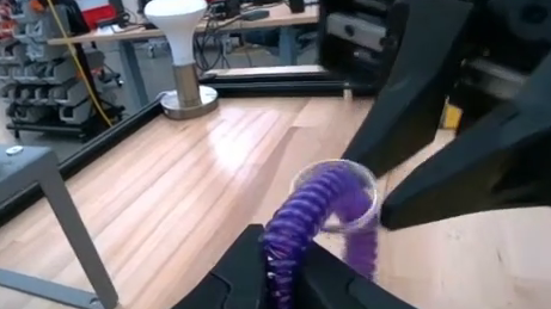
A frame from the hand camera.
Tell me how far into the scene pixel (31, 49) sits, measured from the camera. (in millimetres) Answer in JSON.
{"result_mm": 2555}
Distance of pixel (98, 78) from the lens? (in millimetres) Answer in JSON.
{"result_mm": 3128}
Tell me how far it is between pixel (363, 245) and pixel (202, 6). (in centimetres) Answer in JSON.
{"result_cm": 53.8}
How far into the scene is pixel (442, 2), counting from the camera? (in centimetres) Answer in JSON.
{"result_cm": 14.5}
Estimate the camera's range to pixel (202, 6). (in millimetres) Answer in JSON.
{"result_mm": 571}
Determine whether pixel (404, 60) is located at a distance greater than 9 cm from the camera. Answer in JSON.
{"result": true}
